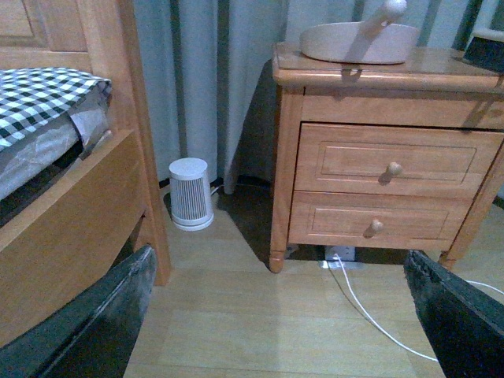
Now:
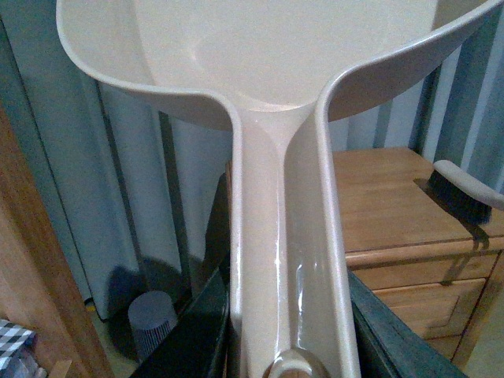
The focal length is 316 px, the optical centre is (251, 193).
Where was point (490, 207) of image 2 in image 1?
out of view
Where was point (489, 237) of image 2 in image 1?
out of view
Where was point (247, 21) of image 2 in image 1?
out of view
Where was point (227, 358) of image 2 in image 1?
on the gripper
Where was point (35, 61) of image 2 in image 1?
out of view
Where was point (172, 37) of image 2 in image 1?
out of view
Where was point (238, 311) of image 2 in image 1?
moved
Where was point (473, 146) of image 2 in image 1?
out of view
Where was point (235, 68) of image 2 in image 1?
out of view
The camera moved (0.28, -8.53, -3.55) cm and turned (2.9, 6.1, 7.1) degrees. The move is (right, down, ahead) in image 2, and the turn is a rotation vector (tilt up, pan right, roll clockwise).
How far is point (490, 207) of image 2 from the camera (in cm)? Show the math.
Same point in image 1: out of view, so can't triangulate
Depth by eye ≈ 51.3 cm
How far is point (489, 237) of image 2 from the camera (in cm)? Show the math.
Same point in image 1: out of view, so can't triangulate
Depth by eye ≈ 50.5 cm
